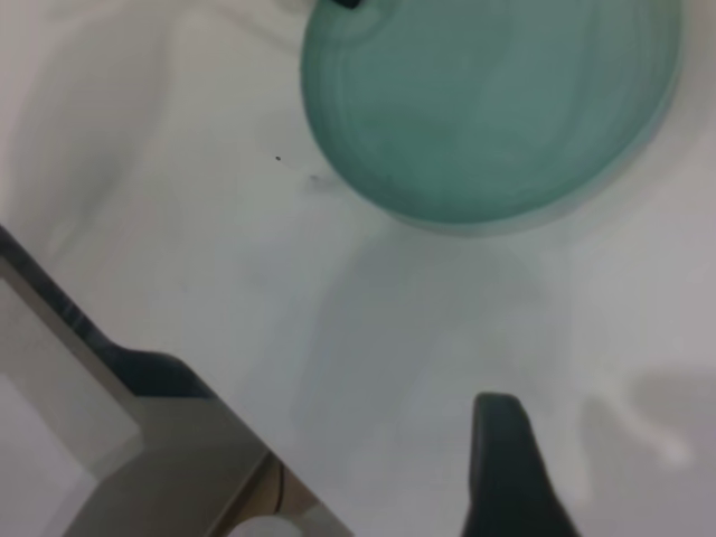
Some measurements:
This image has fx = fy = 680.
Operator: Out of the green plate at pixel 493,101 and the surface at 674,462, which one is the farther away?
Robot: The green plate at pixel 493,101, I'd say.
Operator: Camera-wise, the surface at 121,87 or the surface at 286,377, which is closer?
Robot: The surface at 286,377, by the look of it.
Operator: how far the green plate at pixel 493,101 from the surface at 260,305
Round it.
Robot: It comes to 18 centimeters.
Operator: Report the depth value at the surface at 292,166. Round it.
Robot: Approximately 42 centimeters.
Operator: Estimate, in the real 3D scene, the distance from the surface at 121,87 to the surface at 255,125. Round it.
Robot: My estimate is 12 centimeters.
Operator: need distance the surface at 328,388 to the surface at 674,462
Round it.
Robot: Approximately 17 centimeters.
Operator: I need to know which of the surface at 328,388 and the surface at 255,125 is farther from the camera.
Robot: The surface at 255,125 is the farther one.
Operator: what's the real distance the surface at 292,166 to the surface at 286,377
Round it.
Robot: 13 centimeters or so.
